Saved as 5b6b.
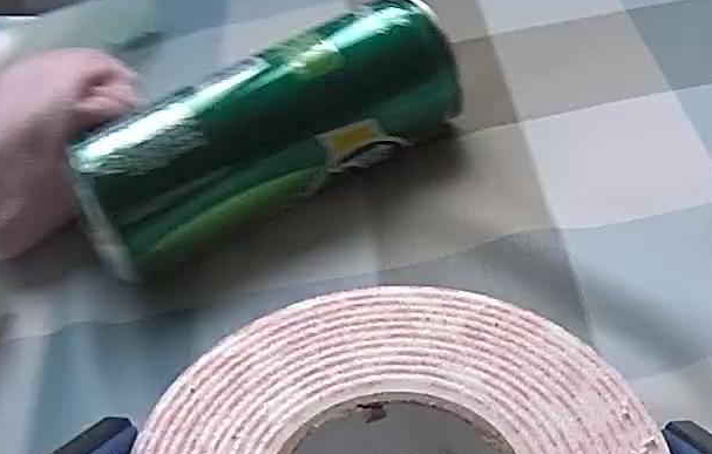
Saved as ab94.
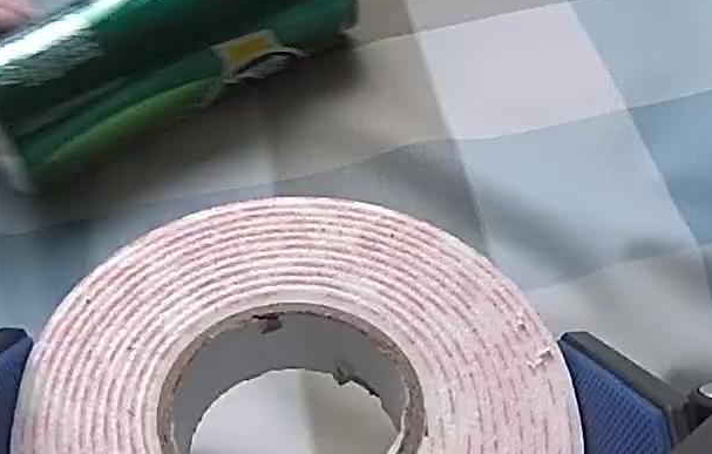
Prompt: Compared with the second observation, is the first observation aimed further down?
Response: no

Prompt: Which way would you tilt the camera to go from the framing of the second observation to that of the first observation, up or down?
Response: up

